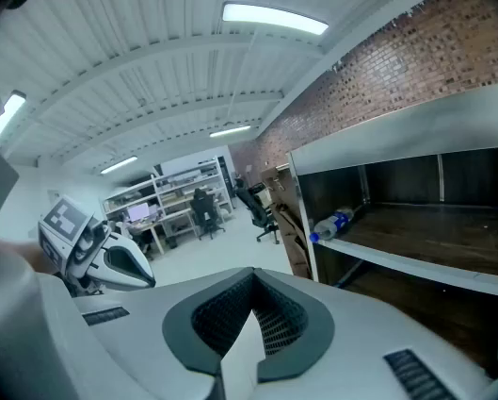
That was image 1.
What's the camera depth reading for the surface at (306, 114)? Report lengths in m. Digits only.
4.44
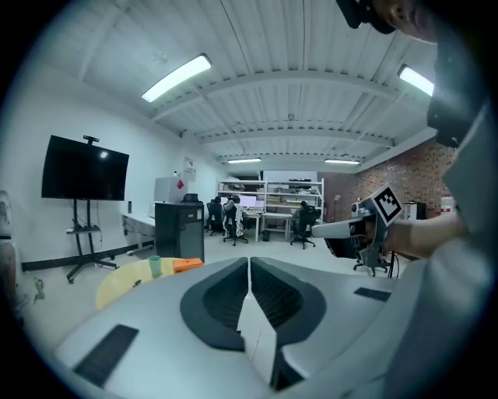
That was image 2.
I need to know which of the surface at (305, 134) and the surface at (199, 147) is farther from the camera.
surface at (199, 147)
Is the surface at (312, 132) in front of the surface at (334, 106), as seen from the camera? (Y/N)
N
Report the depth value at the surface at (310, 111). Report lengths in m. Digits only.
3.16
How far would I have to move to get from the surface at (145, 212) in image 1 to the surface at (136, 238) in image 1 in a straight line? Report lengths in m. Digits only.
1.91
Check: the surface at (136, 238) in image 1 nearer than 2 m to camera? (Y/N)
N
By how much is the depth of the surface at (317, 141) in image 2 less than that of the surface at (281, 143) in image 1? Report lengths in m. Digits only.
1.50
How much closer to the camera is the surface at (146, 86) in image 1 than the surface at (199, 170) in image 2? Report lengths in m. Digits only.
3.22
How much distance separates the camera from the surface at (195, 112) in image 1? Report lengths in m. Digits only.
4.95
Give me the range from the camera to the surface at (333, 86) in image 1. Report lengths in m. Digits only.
3.02
